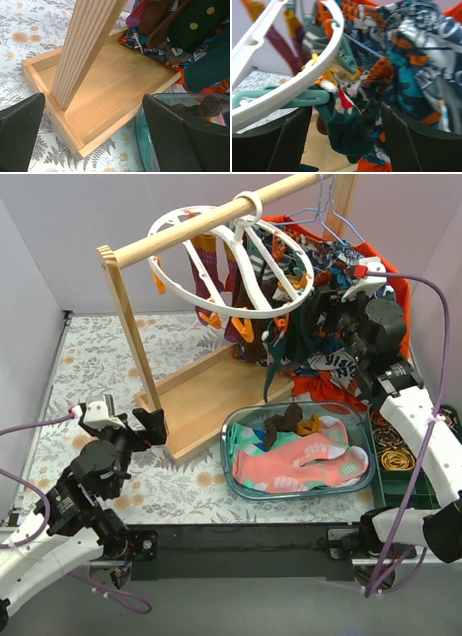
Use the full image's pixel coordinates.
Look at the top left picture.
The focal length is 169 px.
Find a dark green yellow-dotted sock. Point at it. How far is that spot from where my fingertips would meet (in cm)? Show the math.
Where the fingertips would meet: at (92, 97), depth ≈ 14.9 cm
Dark green yellow-dotted sock: at (200, 20), depth ≈ 40.0 cm
Ahead = object depth - fingertip depth = 40.0 - 14.9 = 25.1 cm
Right of the fingertips ≈ 25.7 cm
Down from the fingertips ≈ -15.4 cm
Distance = √(ahead² + right² + down²) = √(25.1² + 25.7² + (-15.4)²) = 39.1 cm
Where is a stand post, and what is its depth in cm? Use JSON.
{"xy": [89, 37], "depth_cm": 18.0}
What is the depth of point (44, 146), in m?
0.335
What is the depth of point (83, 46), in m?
0.194
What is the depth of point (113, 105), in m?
0.431
